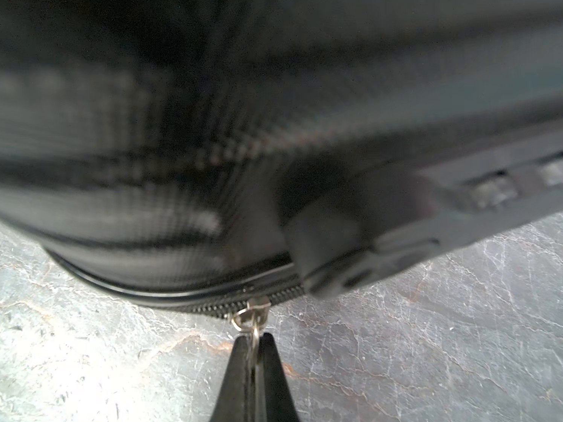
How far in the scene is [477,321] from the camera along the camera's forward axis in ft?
0.736

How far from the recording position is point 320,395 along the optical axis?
0.580 feet

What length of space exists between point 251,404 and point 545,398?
0.854 ft

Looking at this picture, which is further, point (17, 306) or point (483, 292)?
point (483, 292)

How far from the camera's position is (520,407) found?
0.205 m

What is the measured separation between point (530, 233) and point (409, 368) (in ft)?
0.602

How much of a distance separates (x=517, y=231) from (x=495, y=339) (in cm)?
10.6

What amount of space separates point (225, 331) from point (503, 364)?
0.214 meters

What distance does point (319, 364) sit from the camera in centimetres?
18.5

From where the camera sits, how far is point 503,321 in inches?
9.03

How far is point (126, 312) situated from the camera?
168mm

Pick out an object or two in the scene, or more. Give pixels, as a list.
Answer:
- zipper track [210, 308]

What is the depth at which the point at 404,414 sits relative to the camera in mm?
185

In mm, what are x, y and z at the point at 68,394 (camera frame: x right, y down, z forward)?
(-133, 107, 144)

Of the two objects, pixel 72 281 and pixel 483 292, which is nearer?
pixel 72 281

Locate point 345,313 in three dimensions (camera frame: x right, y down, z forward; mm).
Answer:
(48, 74, 203)

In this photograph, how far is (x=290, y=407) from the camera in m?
0.066

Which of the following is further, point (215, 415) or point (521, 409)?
point (521, 409)
